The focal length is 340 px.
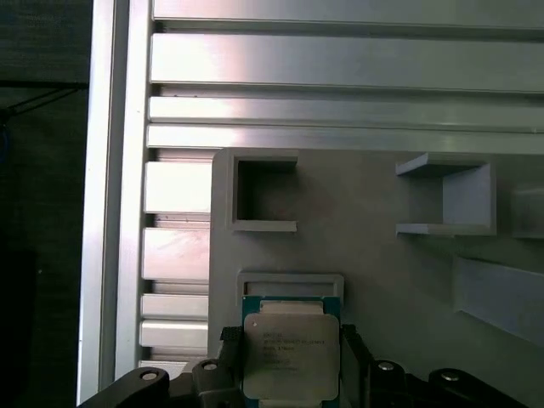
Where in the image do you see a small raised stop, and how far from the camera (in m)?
[289,284], 0.183 m

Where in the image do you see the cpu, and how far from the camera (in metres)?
[291,355], 0.148 metres

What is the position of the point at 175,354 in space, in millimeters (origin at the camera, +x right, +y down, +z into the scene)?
(-57, 89, 202)

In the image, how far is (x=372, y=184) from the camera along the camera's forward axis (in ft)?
0.64

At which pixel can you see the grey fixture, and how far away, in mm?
[382, 280], 194 mm

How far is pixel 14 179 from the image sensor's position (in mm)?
1067

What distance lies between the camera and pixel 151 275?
0.665ft

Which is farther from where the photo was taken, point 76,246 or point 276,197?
point 76,246

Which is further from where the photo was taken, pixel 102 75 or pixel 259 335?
pixel 102 75

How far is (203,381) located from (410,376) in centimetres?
6.8

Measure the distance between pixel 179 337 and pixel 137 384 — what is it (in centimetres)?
10.6

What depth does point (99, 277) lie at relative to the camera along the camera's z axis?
0.664ft

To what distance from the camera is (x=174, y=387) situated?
0.347 feet

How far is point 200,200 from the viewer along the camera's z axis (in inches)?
8.03

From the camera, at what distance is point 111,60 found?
8.10 inches

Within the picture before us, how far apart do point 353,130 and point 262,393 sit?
15.1 centimetres

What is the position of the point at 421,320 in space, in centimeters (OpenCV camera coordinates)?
(8.7, 6.5, 19.3)

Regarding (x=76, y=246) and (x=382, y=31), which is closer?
(x=382, y=31)

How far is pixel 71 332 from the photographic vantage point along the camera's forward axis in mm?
1036

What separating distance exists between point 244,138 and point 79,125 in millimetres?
1078
